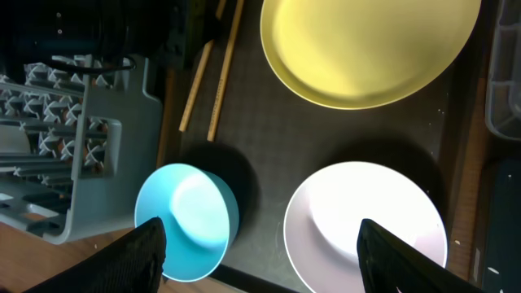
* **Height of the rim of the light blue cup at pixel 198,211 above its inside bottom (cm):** 4.5
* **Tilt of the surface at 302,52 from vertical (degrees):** 88
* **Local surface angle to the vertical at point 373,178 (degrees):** 31
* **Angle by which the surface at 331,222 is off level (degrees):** 2
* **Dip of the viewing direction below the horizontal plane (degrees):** 69
